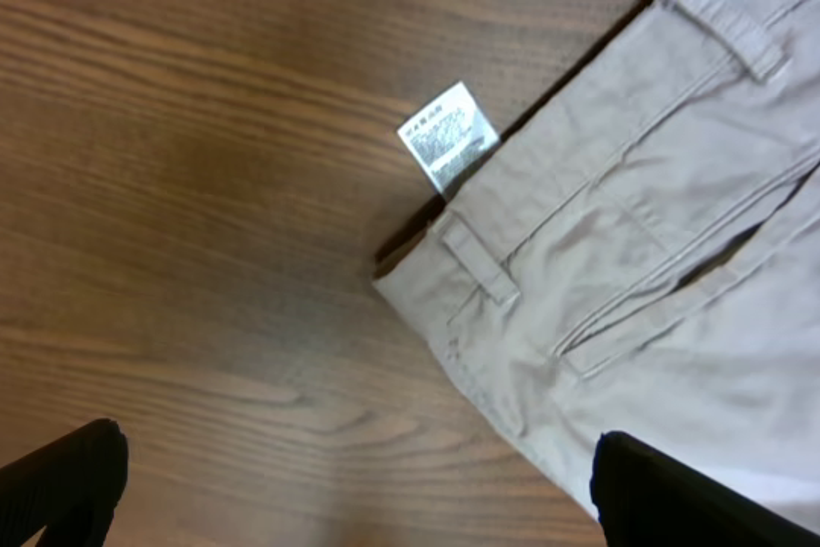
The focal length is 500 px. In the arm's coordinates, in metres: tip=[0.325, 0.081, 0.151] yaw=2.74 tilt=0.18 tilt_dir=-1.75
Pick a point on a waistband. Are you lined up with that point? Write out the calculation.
Waistband: at (693, 38)
Spot straight below the gripper: (374, 253)
Offset right in the picture ~ 0.137 m
Offset up in the picture ~ 0.099 m
Picture right, in the arm's axes = (cos(yaw), sin(yaw)) = (cos(2.74), sin(2.74)) = (-0.920, 0.391)
Picture up, in the arm's axes = (-sin(yaw), cos(yaw)) = (-0.391, -0.920)
Move = offset right * picture right + offset up * picture up = 0.137 * (-0.920, 0.391) + 0.099 * (-0.391, -0.920) = (-0.165, -0.038) m
Goal = tip + move = (0.325, 0.081) + (-0.165, -0.038) = (0.160, 0.043) m
Distance to move = sqrt((-0.165)**2 + (-0.038)**2) = 0.169 m
Lined up (within 0.02 m)? 0.169 >= 0.02, so no
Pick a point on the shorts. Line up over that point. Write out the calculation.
Shorts: at (615, 287)
Spot straight below the gripper: (374, 253)
Offset right in the picture ~ 0.121 m
Offset up in the picture ~ -0.016 m
Picture right, in the arm's axes = (cos(yaw), sin(yaw)) = (cos(2.74), sin(2.74)) = (-0.920, 0.391)
Picture up, in the arm's axes = (-sin(yaw), cos(yaw)) = (-0.391, -0.920)
Move = offset right * picture right + offset up * picture up = 0.121 * (-0.920, 0.391) + (-0.016) * (-0.391, -0.920) = (-0.105, 0.062) m
Goal = tip + move = (0.325, 0.081) + (-0.105, 0.062) = (0.220, 0.143) m
Distance to move = sqrt((-0.105)**2 + 0.062**2) = 0.122 m
Lined up before the move (within 0.02 m)? 0.122 >= 0.02, so no
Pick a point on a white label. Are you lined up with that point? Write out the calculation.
White label: at (447, 135)
Spot straight below the gripper: (374, 253)
Offset right in the picture ~ 0.033 m
Offset up in the picture ~ 0.056 m
Picture right, in the arm's axes = (cos(yaw), sin(yaw)) = (cos(2.74), sin(2.74)) = (-0.920, 0.391)
Picture up, in the arm's axes = (-sin(yaw), cos(yaw)) = (-0.391, -0.920)
Move = offset right * picture right + offset up * picture up = 0.033 * (-0.920, 0.391) + 0.056 * (-0.391, -0.920) = (-0.052, -0.039) m
Goal = tip + move = (0.325, 0.081) + (-0.052, -0.039) = (0.273, 0.042) m
Distance to move = sqrt((-0.052)**2 + (-0.039)**2) = 0.065 m
Lined up (within 0.02 m)? 0.065 >= 0.02, so no
